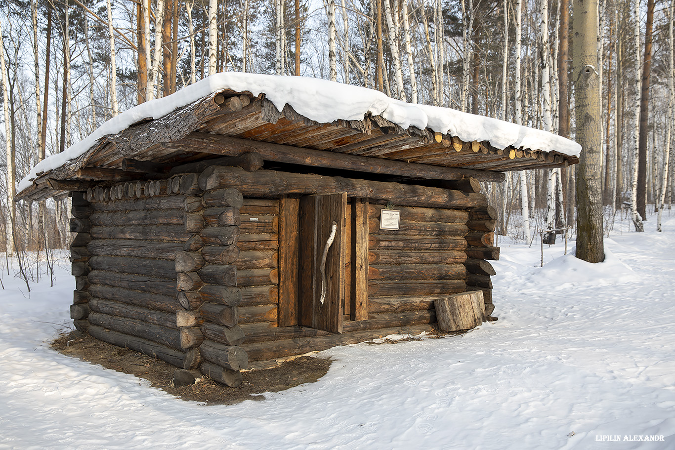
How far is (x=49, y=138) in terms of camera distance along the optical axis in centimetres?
2620

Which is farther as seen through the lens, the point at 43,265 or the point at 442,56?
the point at 442,56

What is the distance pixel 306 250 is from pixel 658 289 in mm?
6747

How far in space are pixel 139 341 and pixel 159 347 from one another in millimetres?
603

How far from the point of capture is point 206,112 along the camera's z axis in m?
3.65

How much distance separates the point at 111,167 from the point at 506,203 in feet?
63.8

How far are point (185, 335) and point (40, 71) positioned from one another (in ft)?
73.2

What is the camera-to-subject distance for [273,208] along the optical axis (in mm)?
5848

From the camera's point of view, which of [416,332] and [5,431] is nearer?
[5,431]

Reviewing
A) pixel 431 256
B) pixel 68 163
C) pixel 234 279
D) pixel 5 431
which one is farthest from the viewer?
pixel 431 256

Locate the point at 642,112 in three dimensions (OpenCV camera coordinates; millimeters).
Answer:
(11600, -4264, 17328)

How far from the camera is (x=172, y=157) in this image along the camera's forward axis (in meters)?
5.54

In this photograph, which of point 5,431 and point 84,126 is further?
point 84,126

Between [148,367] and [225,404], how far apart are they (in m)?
1.76

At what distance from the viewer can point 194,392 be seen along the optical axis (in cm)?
478

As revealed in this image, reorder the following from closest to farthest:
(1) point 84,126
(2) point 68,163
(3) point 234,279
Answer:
(3) point 234,279 < (2) point 68,163 < (1) point 84,126

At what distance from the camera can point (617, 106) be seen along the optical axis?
78.6 ft

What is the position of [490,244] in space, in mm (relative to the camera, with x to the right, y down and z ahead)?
(2599, 327, 7723)

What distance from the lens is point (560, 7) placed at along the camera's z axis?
1609cm

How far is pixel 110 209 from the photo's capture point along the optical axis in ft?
24.1

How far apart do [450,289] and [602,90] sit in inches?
875

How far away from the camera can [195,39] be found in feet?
62.6

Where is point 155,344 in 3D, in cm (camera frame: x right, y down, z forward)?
(-240, 158, 604)
